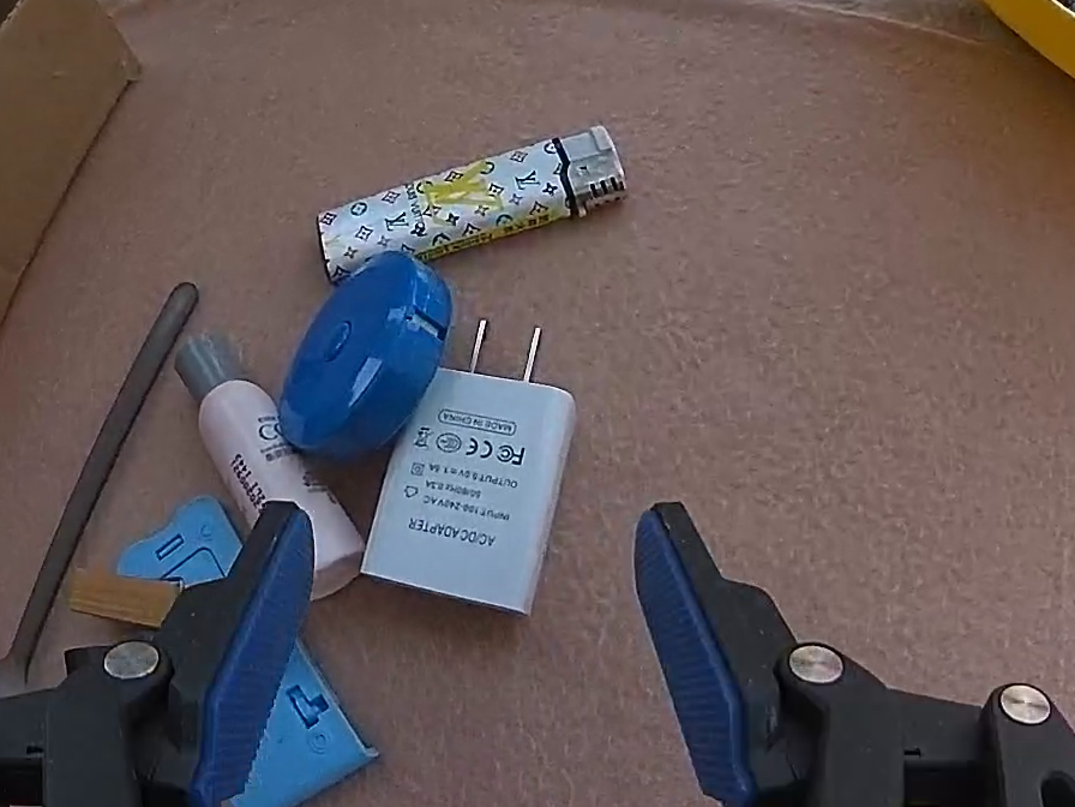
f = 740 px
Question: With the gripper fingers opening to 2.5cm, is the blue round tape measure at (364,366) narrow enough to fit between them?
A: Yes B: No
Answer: B

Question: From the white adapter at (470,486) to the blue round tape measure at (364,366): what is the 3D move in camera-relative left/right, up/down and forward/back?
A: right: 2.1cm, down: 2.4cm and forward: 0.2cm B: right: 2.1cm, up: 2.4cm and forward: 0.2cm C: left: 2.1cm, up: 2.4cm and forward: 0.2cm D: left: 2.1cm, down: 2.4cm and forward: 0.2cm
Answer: C

